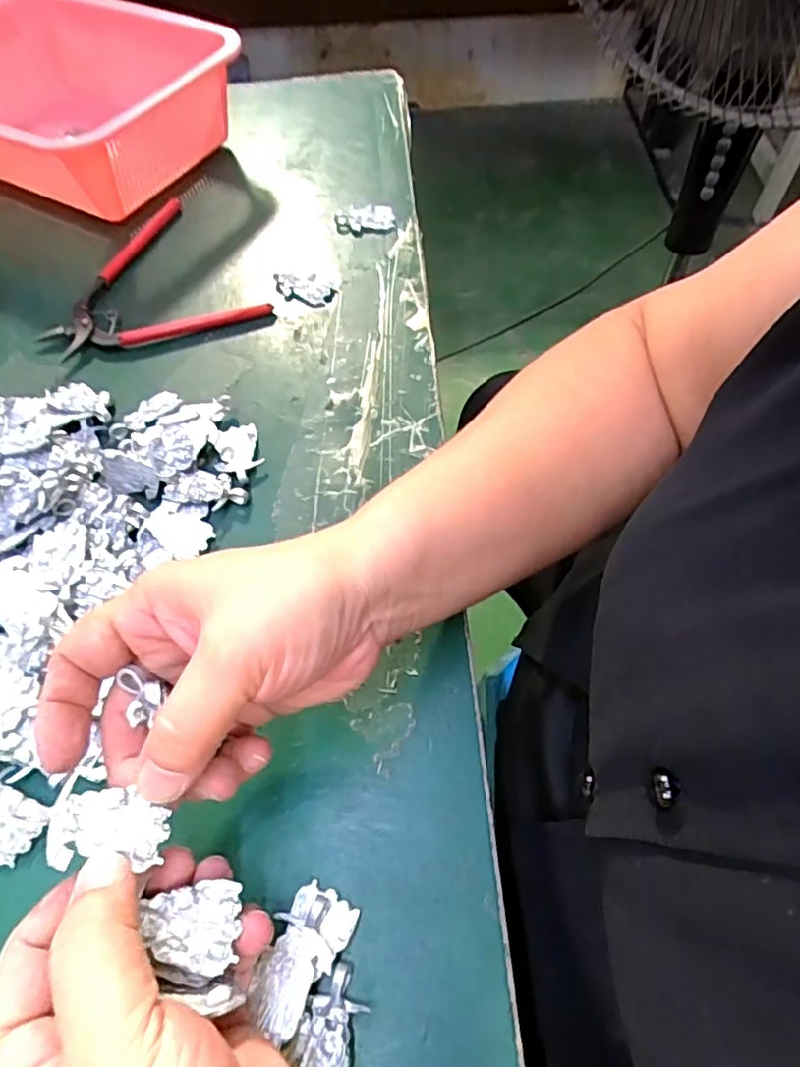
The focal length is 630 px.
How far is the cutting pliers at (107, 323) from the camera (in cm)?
43.4
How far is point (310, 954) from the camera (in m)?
0.217
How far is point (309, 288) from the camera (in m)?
0.425
